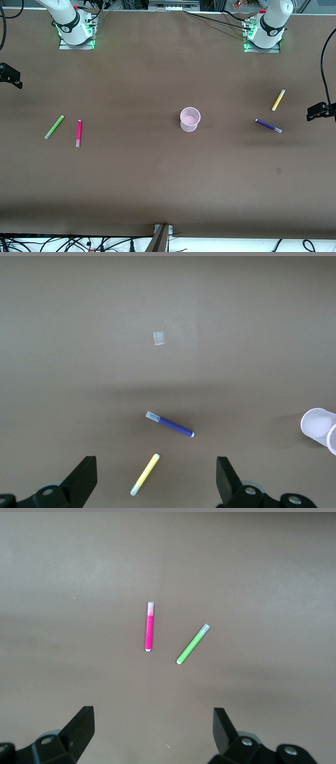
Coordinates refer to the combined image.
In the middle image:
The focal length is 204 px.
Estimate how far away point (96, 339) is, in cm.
48.6
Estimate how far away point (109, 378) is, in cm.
50.1
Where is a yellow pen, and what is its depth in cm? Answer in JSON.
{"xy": [145, 474], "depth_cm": 52.6}
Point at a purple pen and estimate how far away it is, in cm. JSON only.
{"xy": [169, 424], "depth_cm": 51.2}
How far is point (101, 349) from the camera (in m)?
0.490
